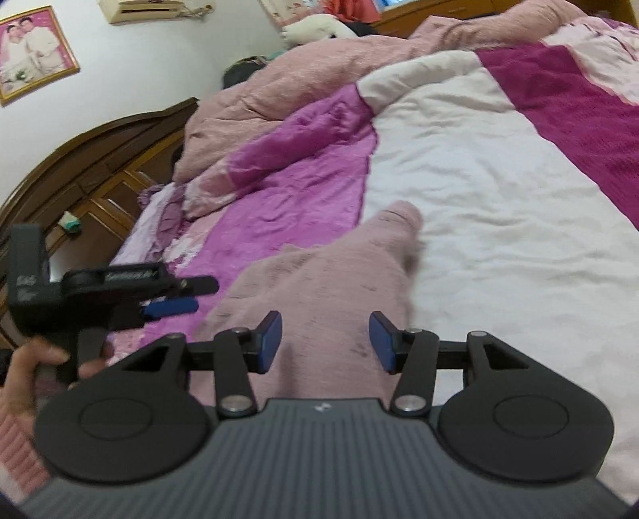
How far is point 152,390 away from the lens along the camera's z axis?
0.054 m

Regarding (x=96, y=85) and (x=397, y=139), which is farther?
(x=96, y=85)

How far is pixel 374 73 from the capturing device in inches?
22.95

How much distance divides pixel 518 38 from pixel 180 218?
104.0 cm

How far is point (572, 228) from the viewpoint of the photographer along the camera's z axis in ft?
0.619

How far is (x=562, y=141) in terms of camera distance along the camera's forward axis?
0.264 metres

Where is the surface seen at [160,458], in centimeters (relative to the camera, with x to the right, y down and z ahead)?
(-2.9, 3.7, 3.6)

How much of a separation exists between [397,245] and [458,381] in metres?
0.121

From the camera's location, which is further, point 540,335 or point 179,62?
point 179,62

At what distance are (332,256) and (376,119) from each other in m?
0.489

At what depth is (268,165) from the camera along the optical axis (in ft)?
2.229

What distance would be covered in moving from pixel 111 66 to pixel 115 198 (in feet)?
3.188

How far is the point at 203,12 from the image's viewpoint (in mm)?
1971

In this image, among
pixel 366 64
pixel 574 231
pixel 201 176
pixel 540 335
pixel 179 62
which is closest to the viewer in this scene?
pixel 540 335

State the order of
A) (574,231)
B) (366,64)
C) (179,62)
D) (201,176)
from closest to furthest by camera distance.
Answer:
(574,231) < (366,64) < (201,176) < (179,62)

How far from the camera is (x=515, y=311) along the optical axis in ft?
0.576

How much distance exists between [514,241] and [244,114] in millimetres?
823

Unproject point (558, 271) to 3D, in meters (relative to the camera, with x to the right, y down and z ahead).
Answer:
(0.178, 0.019, 0.173)

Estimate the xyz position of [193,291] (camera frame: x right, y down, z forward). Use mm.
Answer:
(-106, 36, 224)

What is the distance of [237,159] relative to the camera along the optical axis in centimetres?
70.4

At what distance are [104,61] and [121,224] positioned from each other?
1163mm

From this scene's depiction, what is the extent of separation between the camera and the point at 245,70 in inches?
83.60
